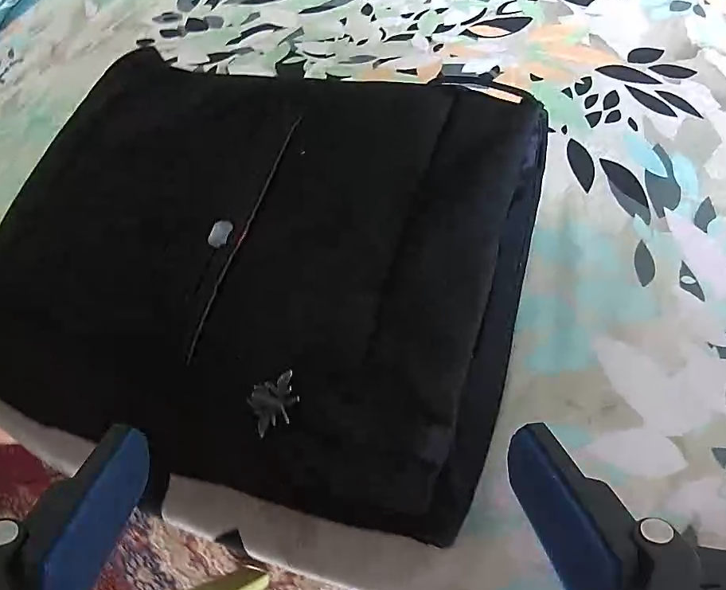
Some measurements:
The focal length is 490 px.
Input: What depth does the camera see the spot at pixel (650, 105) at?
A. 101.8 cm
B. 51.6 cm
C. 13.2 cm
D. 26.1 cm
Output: D. 26.1 cm
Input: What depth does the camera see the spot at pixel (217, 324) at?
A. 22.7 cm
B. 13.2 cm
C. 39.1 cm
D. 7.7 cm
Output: A. 22.7 cm
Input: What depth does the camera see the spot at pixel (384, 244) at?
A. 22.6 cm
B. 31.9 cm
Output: A. 22.6 cm
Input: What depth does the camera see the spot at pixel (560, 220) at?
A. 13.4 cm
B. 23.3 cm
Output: B. 23.3 cm
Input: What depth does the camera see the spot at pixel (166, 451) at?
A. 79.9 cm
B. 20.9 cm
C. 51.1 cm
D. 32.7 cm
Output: B. 20.9 cm
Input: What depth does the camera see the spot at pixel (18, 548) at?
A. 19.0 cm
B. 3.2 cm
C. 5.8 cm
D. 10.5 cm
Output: C. 5.8 cm
